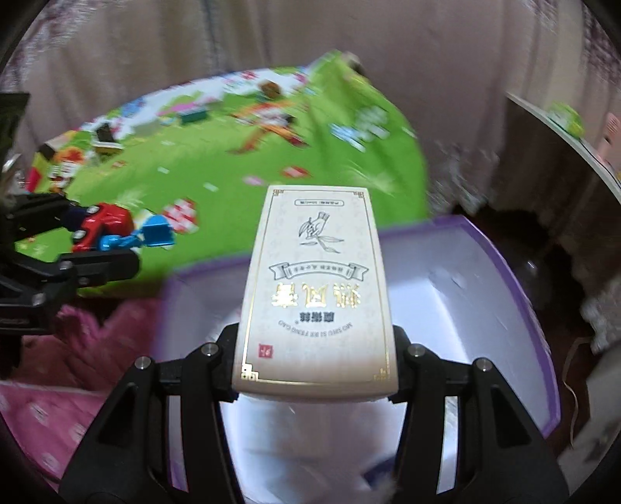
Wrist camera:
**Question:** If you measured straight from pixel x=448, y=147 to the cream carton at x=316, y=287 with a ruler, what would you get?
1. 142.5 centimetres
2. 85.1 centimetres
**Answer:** 2

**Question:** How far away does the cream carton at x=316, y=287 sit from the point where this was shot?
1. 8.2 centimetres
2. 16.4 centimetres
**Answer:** 1

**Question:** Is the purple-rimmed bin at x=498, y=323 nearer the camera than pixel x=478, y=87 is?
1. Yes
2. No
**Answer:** 1

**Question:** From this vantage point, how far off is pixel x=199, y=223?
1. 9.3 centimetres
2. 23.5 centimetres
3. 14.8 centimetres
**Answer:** 2

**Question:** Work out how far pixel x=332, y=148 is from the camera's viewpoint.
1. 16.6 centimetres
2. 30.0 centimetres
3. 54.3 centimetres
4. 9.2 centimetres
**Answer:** 2

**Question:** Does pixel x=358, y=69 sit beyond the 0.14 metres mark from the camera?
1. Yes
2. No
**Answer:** 1

